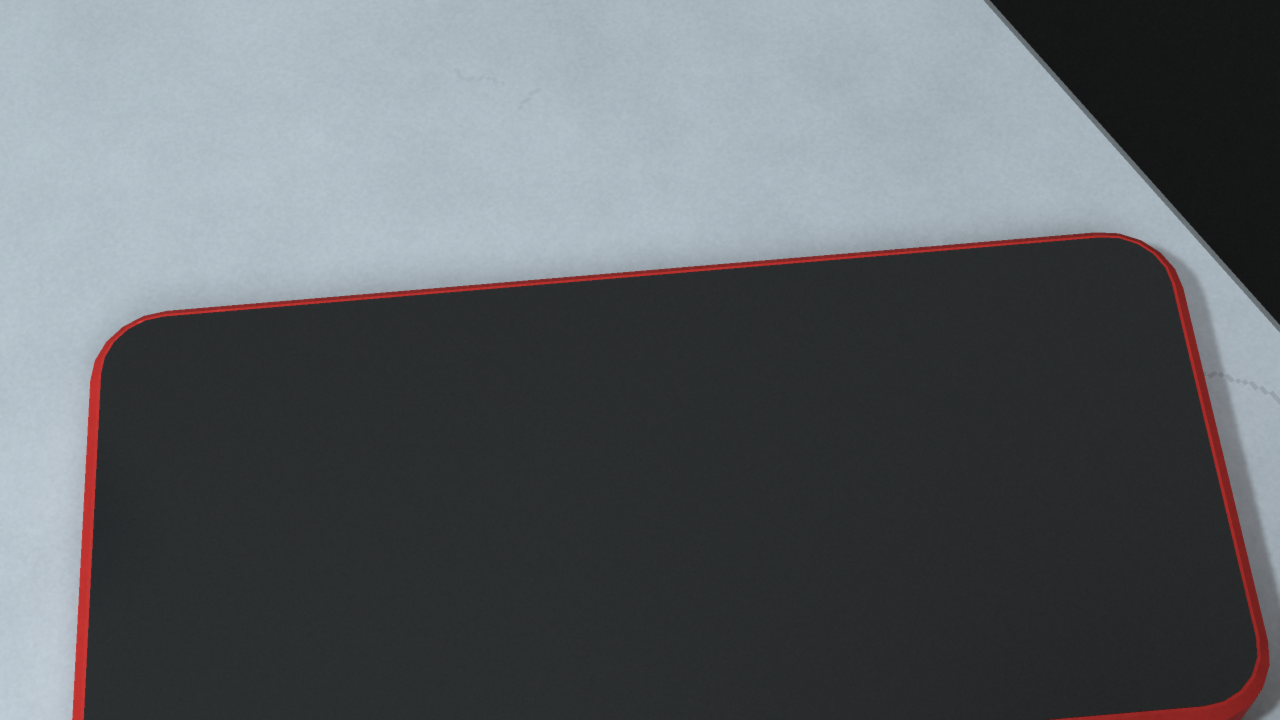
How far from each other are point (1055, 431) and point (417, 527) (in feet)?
0.30

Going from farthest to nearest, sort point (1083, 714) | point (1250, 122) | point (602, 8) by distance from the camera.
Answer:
point (1250, 122)
point (602, 8)
point (1083, 714)

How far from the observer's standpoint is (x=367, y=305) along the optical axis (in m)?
0.32

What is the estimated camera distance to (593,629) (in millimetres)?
292

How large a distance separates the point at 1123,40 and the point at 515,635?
2.652ft

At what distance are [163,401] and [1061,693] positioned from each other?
5.20 inches

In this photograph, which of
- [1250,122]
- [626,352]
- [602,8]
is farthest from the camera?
[1250,122]

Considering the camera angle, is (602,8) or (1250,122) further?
(1250,122)

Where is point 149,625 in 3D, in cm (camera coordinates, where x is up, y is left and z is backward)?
(-3.6, 6.6, -29.5)

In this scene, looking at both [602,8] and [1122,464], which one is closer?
[1122,464]

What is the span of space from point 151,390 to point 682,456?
77 millimetres

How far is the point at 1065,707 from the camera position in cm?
28.5

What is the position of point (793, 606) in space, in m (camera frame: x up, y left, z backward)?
(-0.033, -0.021, -0.293)

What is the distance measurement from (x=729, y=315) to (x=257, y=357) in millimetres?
69

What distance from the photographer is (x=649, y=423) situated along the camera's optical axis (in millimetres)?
308

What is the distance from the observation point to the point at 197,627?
11.59 inches

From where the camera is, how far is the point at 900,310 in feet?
1.03

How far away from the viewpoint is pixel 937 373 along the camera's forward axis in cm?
31.0

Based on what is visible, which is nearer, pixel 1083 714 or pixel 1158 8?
pixel 1083 714

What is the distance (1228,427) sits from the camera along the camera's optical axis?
0.31 metres

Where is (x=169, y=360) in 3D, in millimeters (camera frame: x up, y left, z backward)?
(0, 68, -315)

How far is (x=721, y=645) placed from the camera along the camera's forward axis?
11.44 inches
